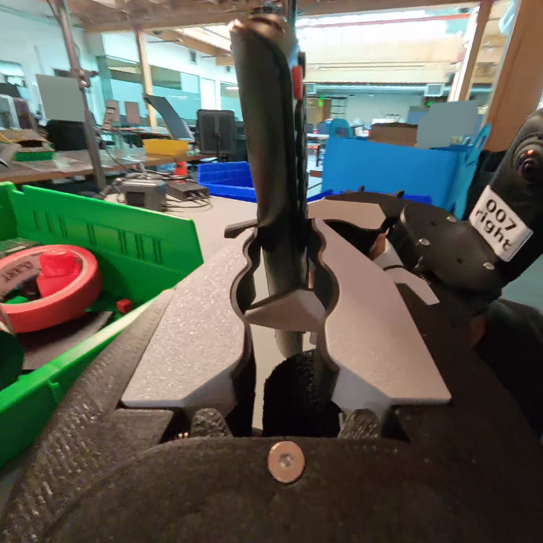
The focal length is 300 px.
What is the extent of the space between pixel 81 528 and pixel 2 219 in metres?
0.454

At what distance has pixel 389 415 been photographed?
63mm

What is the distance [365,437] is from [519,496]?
2.5 cm

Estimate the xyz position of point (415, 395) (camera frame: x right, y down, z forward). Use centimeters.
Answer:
(3.1, 2.6, 6.3)

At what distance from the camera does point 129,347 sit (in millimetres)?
78

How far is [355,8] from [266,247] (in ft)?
21.014

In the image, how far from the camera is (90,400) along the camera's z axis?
67mm

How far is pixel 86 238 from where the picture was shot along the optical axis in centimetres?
34.0

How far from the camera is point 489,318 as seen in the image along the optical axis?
0.247m

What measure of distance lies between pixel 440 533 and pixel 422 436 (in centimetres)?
1.6

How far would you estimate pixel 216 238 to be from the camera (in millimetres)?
514

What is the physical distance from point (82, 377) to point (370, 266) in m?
0.086

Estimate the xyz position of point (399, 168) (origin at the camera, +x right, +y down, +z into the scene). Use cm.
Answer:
(34.6, -27.9, 77.6)

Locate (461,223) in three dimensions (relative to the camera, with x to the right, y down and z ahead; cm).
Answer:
(13.0, -3.3, 19.7)

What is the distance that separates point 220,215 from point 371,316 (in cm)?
58.2

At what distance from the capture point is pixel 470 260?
0.176 meters

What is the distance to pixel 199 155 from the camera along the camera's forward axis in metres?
2.544

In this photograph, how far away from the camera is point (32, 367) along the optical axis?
0.246 meters
